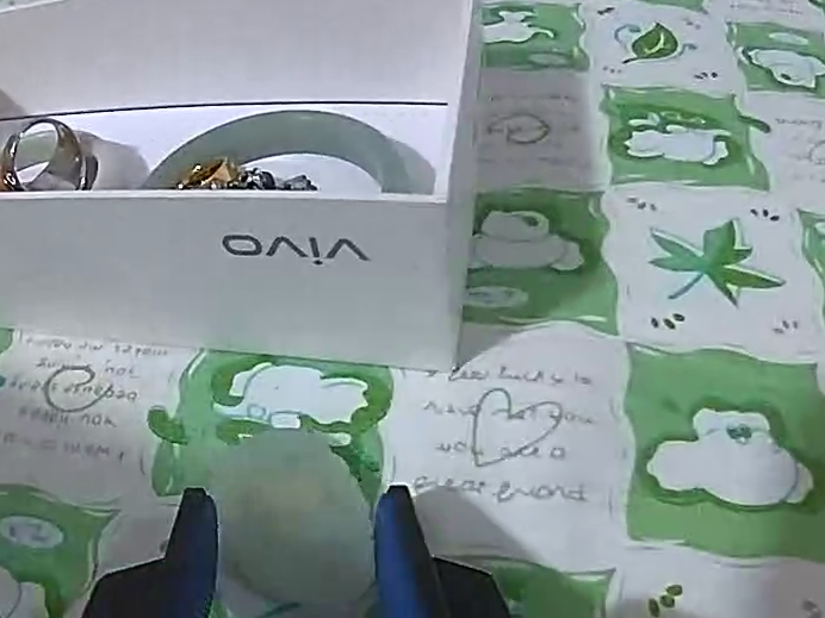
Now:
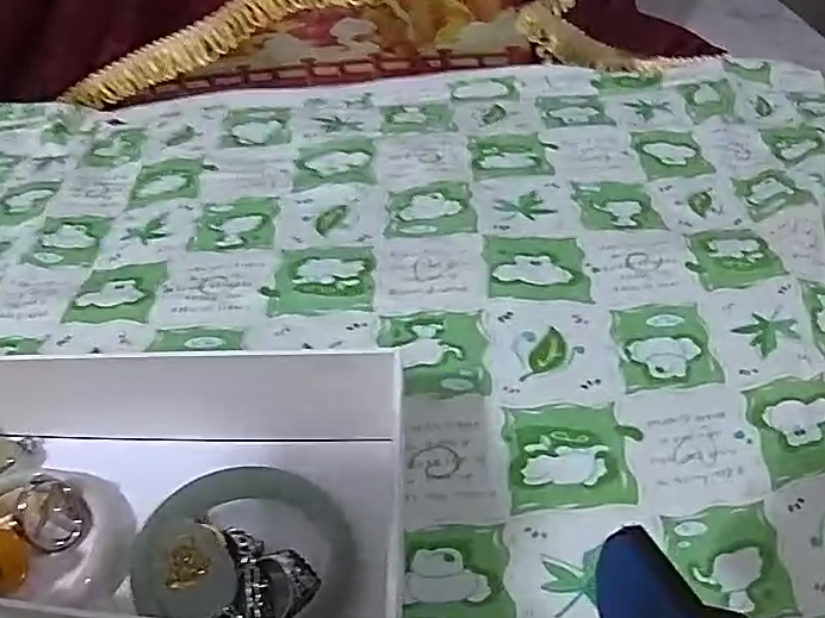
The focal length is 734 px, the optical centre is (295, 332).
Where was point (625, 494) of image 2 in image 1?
[752, 179]
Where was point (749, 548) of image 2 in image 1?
out of view
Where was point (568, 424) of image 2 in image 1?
[680, 106]
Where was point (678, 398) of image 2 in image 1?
[809, 105]
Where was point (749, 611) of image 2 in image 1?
out of view
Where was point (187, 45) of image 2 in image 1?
out of view
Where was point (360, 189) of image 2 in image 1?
out of view
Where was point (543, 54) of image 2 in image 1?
out of view
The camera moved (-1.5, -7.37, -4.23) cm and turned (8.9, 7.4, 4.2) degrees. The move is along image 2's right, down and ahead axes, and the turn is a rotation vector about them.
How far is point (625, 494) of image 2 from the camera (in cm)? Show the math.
Match in image 1: (752, 179)
Lens distortion: too large to triangulate
Depth ≈ 21.9 cm
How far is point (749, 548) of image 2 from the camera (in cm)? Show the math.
Match in image 1: out of view, so can't triangulate
Depth ≈ 19.5 cm
